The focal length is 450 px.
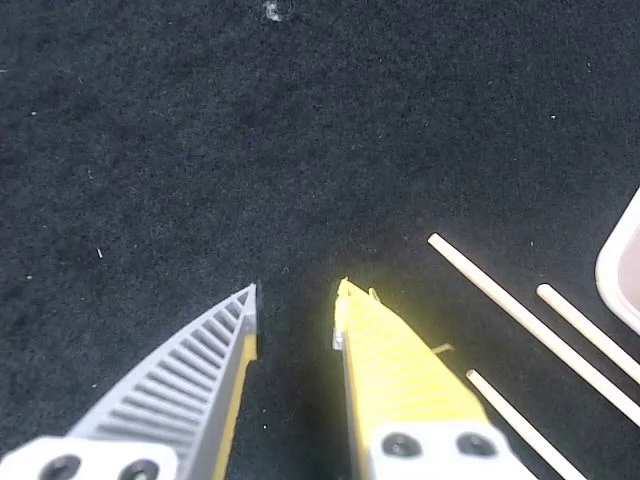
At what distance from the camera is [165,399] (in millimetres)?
90

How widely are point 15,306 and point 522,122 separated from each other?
0.21 m

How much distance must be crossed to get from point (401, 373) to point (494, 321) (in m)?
0.09

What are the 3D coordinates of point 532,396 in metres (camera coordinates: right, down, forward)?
(0.083, 0.060, 0.170)

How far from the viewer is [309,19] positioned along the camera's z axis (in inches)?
7.57

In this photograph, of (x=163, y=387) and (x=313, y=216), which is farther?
(x=313, y=216)

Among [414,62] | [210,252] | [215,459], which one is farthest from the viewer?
[414,62]

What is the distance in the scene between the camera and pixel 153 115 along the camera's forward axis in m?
0.17

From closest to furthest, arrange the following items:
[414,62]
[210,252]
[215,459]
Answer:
[215,459], [210,252], [414,62]

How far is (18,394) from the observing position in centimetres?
14.4

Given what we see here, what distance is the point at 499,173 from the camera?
0.19 metres

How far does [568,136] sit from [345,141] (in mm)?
100

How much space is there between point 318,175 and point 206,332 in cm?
8.6

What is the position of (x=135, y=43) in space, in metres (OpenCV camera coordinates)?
(-0.067, -0.074, 0.177)

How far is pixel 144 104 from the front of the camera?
172 millimetres

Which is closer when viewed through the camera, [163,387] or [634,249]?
[163,387]

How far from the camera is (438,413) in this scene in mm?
86

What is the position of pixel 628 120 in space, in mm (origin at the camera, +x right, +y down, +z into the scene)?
(145, -52, 206)

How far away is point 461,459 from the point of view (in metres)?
0.07

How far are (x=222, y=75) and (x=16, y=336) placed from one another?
11.8 centimetres

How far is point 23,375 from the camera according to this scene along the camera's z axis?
14.6 centimetres

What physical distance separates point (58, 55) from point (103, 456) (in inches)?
6.18

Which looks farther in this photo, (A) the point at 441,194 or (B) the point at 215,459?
(A) the point at 441,194
